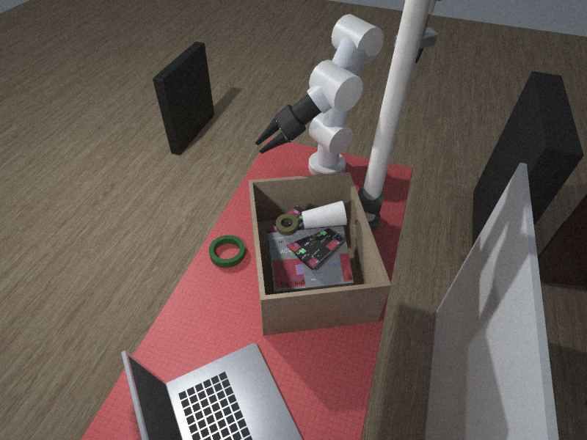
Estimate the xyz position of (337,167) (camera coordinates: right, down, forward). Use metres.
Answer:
(0.154, -0.185, 1.403)

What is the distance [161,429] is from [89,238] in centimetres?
186.1

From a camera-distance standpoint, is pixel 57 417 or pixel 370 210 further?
pixel 57 417

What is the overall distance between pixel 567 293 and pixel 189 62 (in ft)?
8.718

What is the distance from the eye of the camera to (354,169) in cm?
145.2

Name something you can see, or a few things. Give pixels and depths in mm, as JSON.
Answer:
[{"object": "box", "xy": [300, 273], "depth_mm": 1048}, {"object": "cup", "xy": [325, 215], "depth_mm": 1063}]

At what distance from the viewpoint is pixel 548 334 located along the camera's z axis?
1.965 metres

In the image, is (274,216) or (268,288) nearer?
(268,288)

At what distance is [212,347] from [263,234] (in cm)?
38.3

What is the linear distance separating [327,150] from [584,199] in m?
1.220

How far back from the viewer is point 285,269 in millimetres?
1049

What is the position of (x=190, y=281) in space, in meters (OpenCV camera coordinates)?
(-0.287, 0.171, 1.109)

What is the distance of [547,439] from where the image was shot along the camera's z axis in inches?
29.96

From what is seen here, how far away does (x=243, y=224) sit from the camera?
1.259 metres

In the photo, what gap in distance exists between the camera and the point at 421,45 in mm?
1280

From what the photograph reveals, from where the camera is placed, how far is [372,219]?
4.038 ft

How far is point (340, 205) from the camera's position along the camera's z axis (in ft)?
3.499

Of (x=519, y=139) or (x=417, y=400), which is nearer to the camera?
(x=417, y=400)
